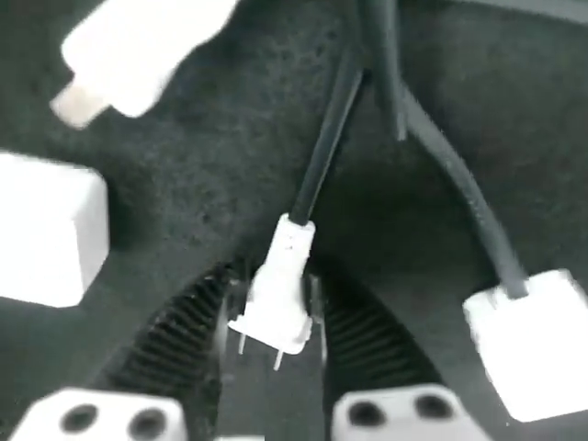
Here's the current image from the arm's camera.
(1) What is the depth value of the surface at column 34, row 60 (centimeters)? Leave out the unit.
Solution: 8.7
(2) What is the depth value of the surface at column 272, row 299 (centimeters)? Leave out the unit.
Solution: 11.5
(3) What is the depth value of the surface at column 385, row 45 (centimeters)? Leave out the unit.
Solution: 7.7
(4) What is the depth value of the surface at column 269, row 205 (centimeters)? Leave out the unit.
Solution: 10.8
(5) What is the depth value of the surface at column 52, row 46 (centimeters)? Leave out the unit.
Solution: 8.5
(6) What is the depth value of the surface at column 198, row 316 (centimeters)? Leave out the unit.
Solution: 10.1
